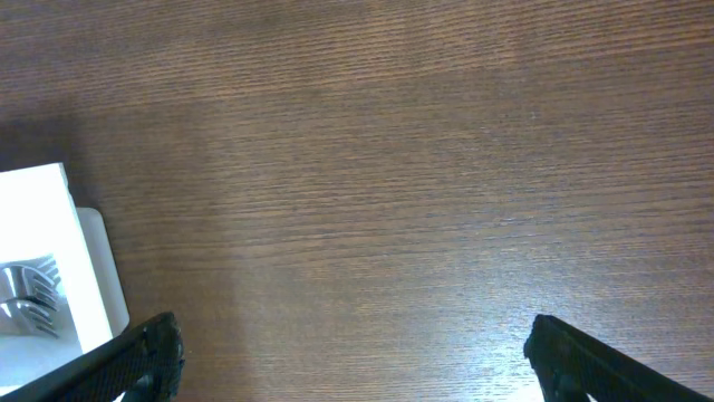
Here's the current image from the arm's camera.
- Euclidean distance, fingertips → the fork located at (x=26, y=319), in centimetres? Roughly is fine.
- 26 centimetres.
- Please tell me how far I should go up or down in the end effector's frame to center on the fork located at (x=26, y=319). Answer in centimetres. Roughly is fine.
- 10 centimetres down.
